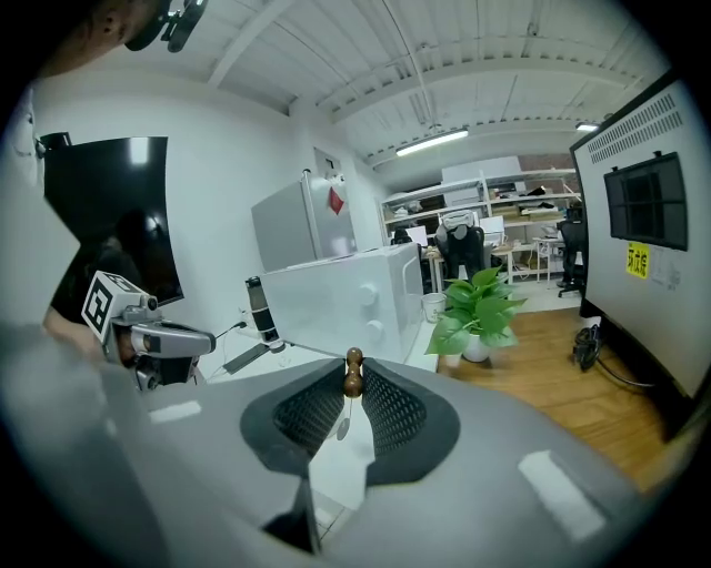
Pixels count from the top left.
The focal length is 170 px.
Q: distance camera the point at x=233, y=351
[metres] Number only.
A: 0.53
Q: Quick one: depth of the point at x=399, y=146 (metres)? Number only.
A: 2.78
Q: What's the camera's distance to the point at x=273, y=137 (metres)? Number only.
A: 1.20
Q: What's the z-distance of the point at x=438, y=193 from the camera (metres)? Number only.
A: 2.91
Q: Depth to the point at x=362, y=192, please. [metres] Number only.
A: 2.75
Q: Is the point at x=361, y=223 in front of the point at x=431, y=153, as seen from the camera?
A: yes
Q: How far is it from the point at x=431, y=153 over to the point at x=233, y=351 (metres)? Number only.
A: 4.19
